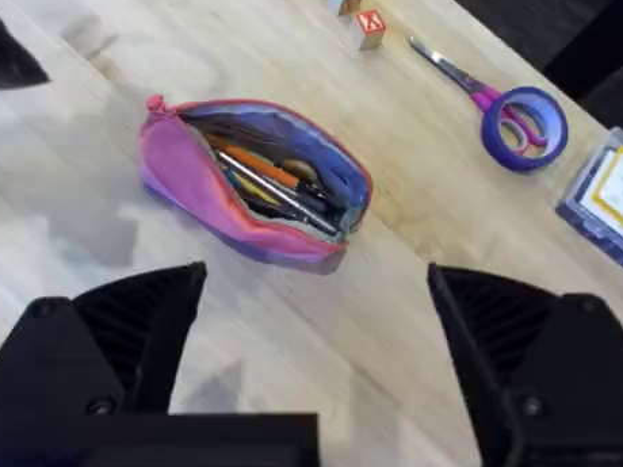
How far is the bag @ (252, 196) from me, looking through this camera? 47.8 centimetres
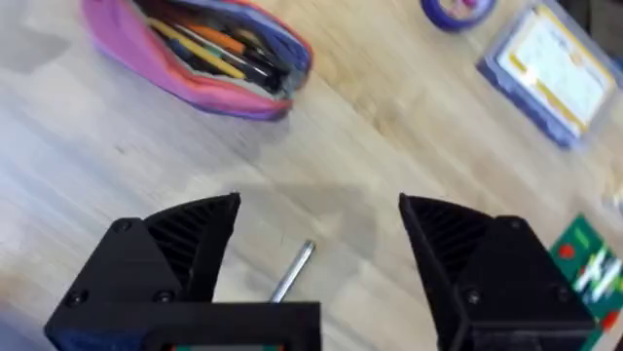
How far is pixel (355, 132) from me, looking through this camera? 44.3 centimetres
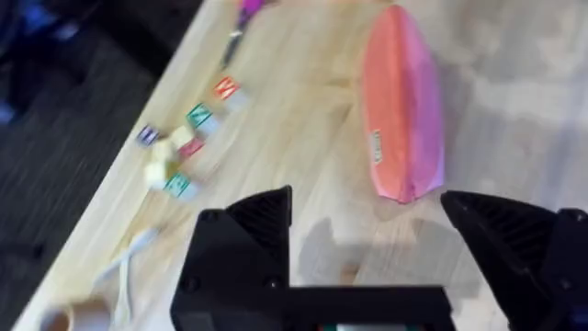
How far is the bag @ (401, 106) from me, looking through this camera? 33.4 centimetres
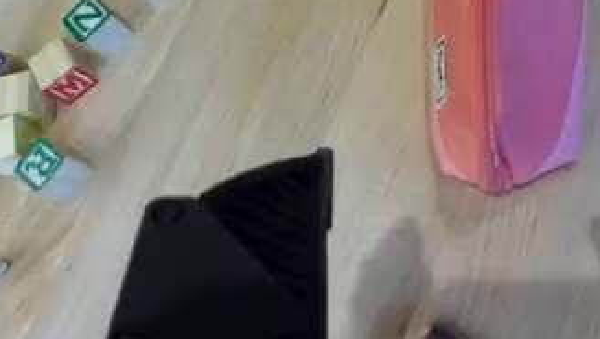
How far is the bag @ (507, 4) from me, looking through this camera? 30.9 centimetres
